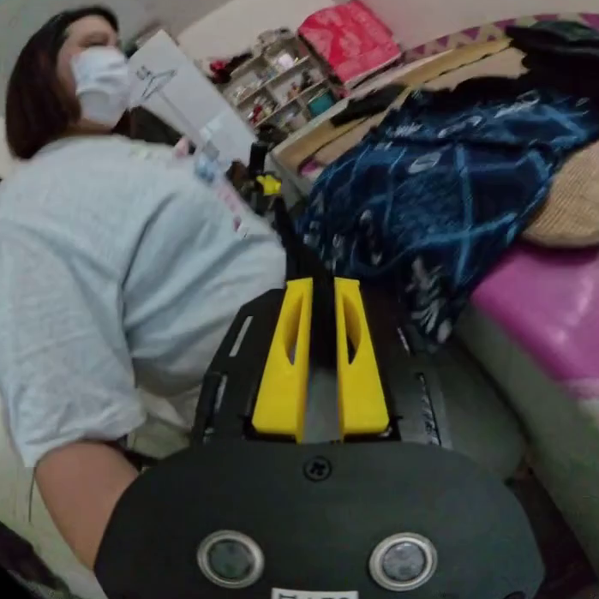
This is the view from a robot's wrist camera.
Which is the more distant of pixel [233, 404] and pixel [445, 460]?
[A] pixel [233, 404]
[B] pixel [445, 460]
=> [A]
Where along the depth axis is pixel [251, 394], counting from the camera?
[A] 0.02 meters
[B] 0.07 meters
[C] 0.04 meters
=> [B]
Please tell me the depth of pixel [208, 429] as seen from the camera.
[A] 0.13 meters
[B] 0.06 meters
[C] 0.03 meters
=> [B]
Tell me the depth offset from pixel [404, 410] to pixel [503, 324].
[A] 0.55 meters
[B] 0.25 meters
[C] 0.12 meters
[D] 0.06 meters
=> [D]
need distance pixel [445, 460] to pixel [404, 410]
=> 0.02 meters
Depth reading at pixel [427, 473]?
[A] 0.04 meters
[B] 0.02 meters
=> [A]
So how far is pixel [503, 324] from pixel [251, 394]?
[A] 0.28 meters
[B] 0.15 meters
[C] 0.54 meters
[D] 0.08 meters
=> [B]
